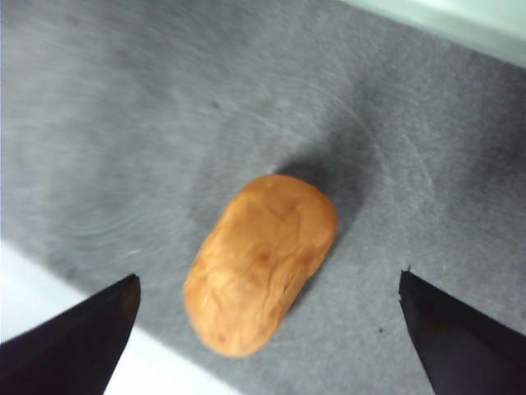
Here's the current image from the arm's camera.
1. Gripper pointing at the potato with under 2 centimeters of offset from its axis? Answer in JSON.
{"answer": true}
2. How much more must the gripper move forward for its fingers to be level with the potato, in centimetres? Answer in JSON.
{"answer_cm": 2.8}
